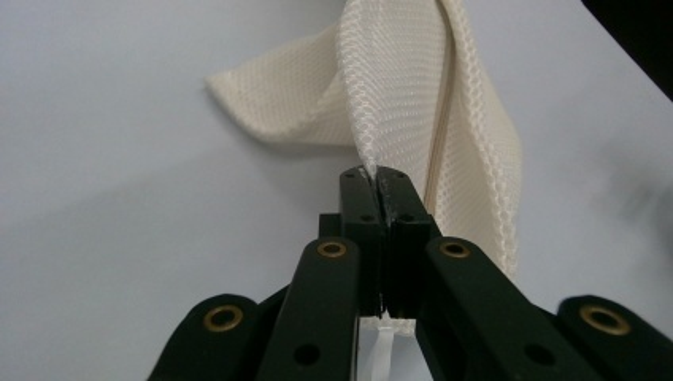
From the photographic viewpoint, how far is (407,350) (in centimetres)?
18.4

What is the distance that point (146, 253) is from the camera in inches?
6.31

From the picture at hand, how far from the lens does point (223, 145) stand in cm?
19.6

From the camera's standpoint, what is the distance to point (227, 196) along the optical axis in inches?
7.28

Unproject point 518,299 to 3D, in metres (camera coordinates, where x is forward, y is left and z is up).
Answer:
(0.061, -0.032, -0.019)

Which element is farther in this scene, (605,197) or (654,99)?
(654,99)

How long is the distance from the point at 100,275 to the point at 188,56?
0.135 metres

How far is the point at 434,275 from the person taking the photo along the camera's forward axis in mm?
72

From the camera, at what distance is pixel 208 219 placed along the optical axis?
176 millimetres

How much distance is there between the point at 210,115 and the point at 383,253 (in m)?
0.155

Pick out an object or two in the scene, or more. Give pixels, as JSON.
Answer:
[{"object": "mesh bag", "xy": [413, 96]}]

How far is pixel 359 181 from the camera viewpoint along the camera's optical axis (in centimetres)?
11.6

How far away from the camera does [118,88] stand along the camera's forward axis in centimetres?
18.8

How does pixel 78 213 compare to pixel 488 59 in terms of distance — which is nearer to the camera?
pixel 78 213

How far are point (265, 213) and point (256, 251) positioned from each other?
0.022 m

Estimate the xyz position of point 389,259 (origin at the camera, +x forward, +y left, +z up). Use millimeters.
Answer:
(86, -13, -17)

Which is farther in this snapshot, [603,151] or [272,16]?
[603,151]

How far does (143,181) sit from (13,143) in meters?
0.058
